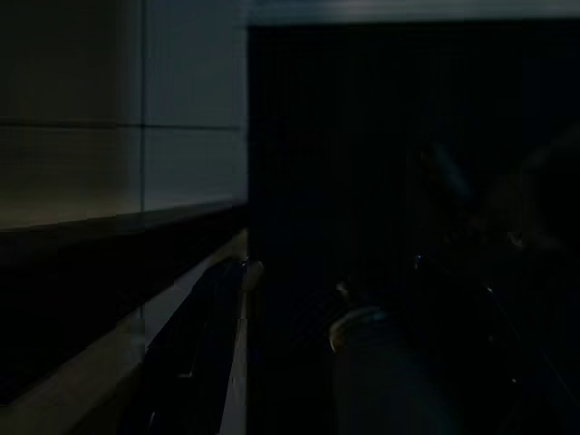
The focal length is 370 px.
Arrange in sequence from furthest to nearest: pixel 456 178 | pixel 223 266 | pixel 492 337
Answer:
pixel 456 178, pixel 223 266, pixel 492 337

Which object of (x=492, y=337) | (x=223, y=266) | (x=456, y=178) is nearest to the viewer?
(x=492, y=337)

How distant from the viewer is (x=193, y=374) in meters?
0.069

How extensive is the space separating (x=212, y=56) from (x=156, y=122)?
16.0 cm

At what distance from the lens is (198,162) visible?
687 mm

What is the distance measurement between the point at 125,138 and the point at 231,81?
23.0 centimetres

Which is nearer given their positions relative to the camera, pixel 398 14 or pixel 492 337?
pixel 492 337

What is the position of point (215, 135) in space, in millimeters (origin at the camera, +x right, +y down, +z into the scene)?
(-146, -147, 681)

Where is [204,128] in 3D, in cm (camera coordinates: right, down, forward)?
(-16.6, -16.1, 68.1)

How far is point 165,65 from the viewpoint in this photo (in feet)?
2.236

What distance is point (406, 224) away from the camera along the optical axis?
0.651m

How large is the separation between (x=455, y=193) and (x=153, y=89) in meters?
0.575

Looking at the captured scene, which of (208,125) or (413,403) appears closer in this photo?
(413,403)

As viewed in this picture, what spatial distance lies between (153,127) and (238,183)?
0.194 meters

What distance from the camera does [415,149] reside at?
0.639 m

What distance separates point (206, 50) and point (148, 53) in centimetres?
11.2

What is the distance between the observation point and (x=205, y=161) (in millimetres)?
686

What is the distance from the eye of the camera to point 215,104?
67.6cm

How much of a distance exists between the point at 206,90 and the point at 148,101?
114 millimetres

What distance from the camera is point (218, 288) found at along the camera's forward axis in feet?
0.295

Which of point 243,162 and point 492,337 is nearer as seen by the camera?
point 492,337

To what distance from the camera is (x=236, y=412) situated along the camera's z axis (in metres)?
0.712

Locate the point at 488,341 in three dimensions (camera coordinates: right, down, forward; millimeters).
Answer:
(39, 26, 75)
